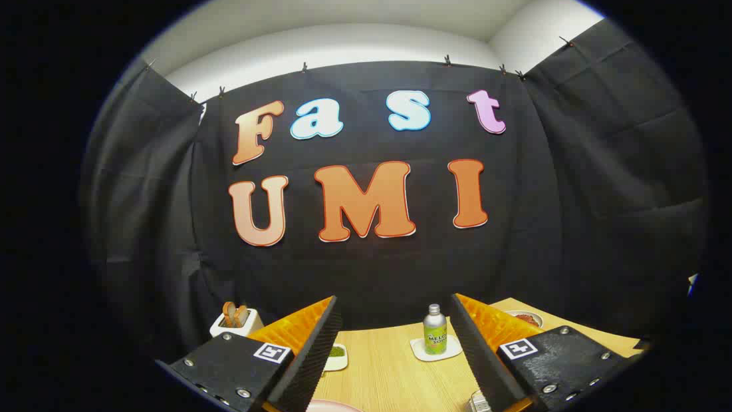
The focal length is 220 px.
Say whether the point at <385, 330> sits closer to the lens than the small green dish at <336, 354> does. no
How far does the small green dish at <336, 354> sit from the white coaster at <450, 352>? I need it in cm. 31.0 cm
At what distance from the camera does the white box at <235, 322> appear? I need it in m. 0.412 m
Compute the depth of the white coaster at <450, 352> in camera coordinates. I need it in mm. 413 mm
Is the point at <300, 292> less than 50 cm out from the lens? no
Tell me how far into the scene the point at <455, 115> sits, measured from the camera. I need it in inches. 30.1 in
